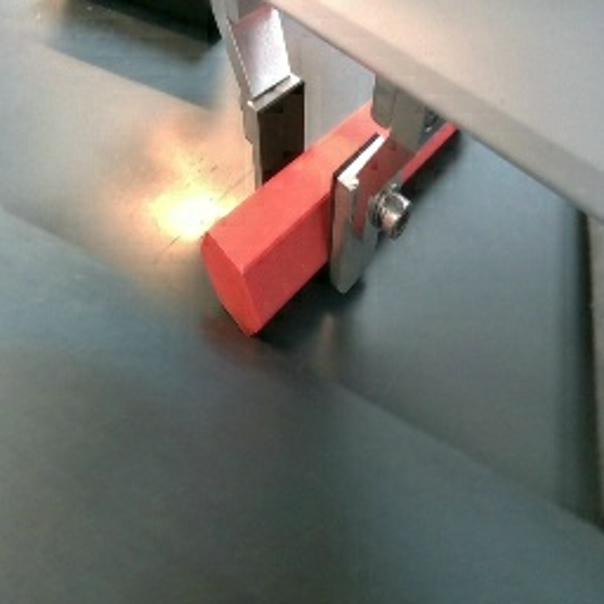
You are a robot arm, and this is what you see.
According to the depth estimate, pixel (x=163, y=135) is 18 cm from the camera.
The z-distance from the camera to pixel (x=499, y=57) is 6 cm.
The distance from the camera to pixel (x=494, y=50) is 6 cm.
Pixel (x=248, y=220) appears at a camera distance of 13 cm.
